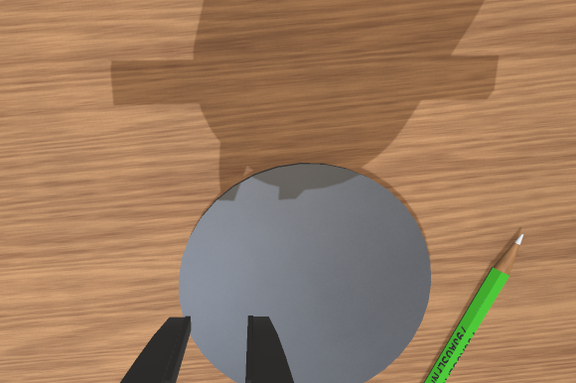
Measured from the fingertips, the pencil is 11.2 centimetres away.
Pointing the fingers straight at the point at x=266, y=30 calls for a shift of 1.3 centimetres right and 8.0 centimetres up.
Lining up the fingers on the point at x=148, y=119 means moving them 2.9 centimetres left and 5.0 centimetres up.
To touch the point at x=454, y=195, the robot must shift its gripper 8.6 centimetres right, 2.1 centimetres up and 5.8 centimetres forward.
